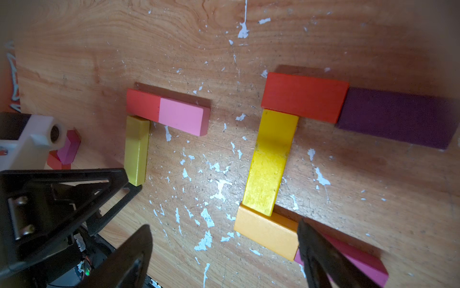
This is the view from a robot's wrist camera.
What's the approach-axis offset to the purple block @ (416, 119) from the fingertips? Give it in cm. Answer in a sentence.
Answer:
Along the tool axis, the purple block @ (416, 119) sits beyond the tool tip by 3.6cm.
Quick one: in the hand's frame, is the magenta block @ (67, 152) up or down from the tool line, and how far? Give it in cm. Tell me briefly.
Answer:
You'd move 6.5cm down.
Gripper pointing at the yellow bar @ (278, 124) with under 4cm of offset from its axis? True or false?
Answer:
false
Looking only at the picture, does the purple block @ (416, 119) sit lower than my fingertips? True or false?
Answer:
False.
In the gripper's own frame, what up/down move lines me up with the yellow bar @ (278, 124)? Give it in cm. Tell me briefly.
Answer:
The gripper should go 3.8cm up.
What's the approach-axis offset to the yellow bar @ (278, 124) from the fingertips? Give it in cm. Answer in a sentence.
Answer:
In the gripper's forward direction, the gap from the tips to the yellow bar @ (278, 124) measures 6.8cm.
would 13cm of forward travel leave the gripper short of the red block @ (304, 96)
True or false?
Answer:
false
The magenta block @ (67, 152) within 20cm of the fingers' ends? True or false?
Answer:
false
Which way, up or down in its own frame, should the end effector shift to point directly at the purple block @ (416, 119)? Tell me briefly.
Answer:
Shift up.
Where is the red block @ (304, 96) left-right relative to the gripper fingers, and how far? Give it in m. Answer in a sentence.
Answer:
The lateral move that lines the hand up with the red block @ (304, 96) is 0.062m right.
